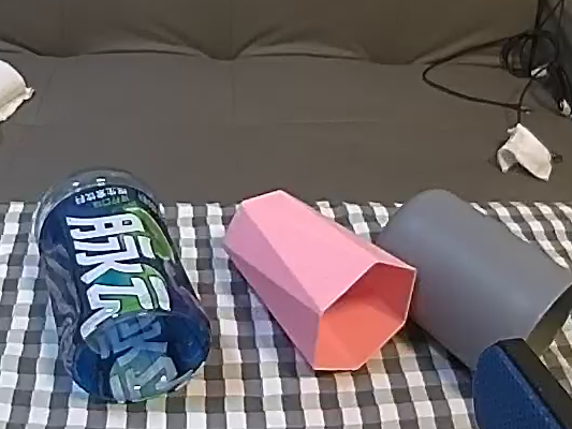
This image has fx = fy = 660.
Tell me whether the pink hexagonal cup at (318, 295) is left or right of the grey round cup at (479, 279) in the image.
Left
Quick check: is the pink hexagonal cup at (318, 295) too wide for fingers that open to 0.08 meters? Yes or no?
No
